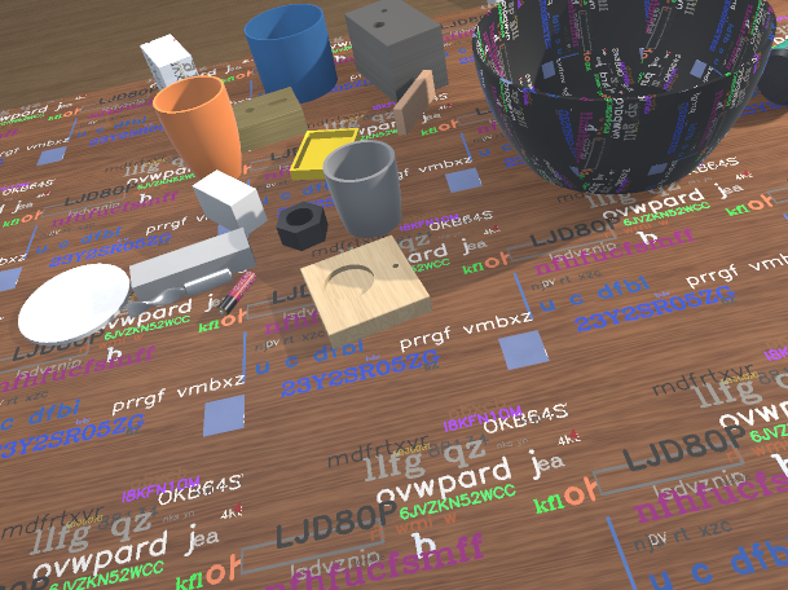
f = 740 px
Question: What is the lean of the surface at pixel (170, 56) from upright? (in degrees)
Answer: 88 degrees

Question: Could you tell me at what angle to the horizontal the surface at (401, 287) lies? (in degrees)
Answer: 0 degrees

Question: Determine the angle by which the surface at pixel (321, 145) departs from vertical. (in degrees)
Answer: 89 degrees

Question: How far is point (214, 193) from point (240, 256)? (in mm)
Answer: 75 mm

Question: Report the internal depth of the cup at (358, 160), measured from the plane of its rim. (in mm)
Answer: 58 mm

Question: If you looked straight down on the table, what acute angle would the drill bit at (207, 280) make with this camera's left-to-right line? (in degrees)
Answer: 20 degrees

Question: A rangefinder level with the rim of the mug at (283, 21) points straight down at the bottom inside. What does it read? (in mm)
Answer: 73 mm

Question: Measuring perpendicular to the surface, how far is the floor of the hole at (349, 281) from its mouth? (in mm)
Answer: 5 mm

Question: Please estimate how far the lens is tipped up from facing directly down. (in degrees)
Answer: 47 degrees

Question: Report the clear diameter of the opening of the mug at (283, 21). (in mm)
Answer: 84 mm

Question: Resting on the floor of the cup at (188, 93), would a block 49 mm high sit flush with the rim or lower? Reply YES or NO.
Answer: YES

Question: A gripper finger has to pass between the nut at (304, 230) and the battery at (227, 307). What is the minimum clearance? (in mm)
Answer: 45 mm

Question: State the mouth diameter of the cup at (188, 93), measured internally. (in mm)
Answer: 62 mm

